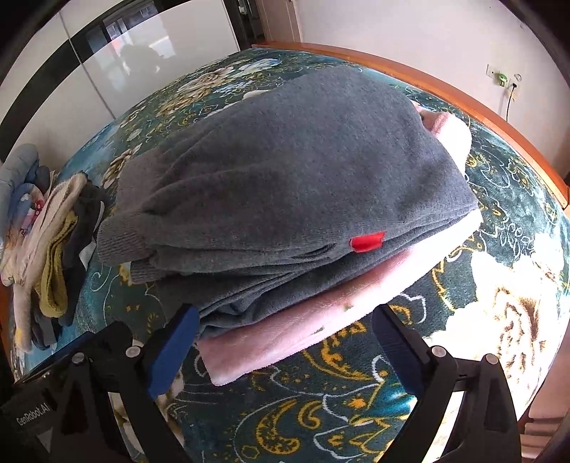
Give the depth of the small red tag near <367, 242> relative to the camera. Answer in a sentence.
The camera is separated from the small red tag near <367, 242> by 10.9 cm.

Which is at a greater distance from the camera, the surface at <407, 311> or the surface at <202, 298>? Answer in a sentence.
For the surface at <407, 311> versus the surface at <202, 298>, the deeper object is the surface at <407, 311>.

Which has the larger distance to the camera, the surface at <230, 279> or the surface at <420, 372>? Answer in a sentence.
Given the surface at <230, 279> and the surface at <420, 372>, the farther one from the lens is the surface at <230, 279>.

How do the surface at <440, 342> and the surface at <399, 160> compare, which is closer to the camera? Answer in a sentence.
Of the surface at <399, 160> and the surface at <440, 342>, the one nearer the lens is the surface at <399, 160>.

how far away is the surface at <357, 424> from the camera in this shot
Answer in a sentence.
Measured from the camera, the surface at <357, 424> is 13.0 cm away.

Let me check the distance from the surface at <399, 160> to the small red tag near <367, 242>. Answer in a sentence.
The distance from the surface at <399, 160> to the small red tag near <367, 242> is 6.0 cm.

I'd like to know the distance between the surface at <230, 279> and the surface at <202, 298>. Answer in a sentence.
distance from the surface at <230, 279> to the surface at <202, 298> is roughly 2.3 cm

